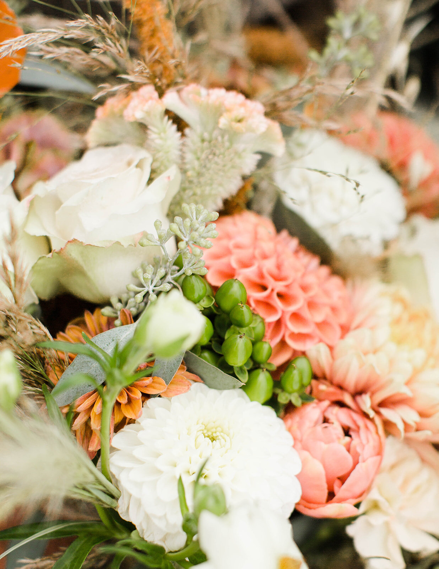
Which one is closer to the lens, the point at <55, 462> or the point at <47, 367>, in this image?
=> the point at <55, 462>
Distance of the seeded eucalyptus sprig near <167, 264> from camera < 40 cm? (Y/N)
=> Y
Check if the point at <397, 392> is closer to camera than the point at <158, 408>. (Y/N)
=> N
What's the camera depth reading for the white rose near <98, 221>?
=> roughly 21.1 cm
